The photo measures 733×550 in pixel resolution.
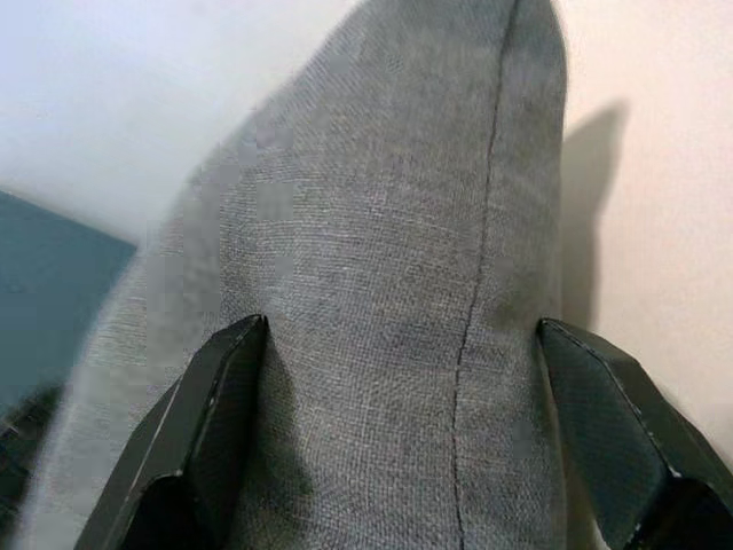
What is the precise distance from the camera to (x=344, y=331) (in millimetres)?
93

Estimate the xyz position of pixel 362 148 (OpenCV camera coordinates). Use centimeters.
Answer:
(-0.1, -2.7, 10.3)

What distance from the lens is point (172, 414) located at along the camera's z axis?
0.249 ft

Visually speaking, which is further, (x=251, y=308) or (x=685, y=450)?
(x=251, y=308)

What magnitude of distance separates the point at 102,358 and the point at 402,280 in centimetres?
8.7

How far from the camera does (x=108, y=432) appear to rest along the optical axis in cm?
11.6

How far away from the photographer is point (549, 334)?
0.344ft

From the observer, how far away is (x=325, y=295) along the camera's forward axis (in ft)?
0.32

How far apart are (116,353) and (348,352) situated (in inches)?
2.82

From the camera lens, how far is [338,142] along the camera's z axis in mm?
106

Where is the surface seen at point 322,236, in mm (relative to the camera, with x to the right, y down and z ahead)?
(-9, -8, 100)

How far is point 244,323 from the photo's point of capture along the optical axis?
10.1cm

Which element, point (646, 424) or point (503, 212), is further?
point (503, 212)

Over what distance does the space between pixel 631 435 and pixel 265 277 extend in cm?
7.9

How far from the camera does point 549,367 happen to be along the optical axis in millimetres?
106

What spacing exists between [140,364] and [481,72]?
11.3 centimetres

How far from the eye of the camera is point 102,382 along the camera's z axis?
4.80 inches

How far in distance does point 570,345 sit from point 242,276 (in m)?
0.08

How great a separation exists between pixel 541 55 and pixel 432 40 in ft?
0.10

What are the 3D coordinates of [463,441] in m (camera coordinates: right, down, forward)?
(0.018, 0.031, 0.086)

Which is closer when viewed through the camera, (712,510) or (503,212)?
(712,510)
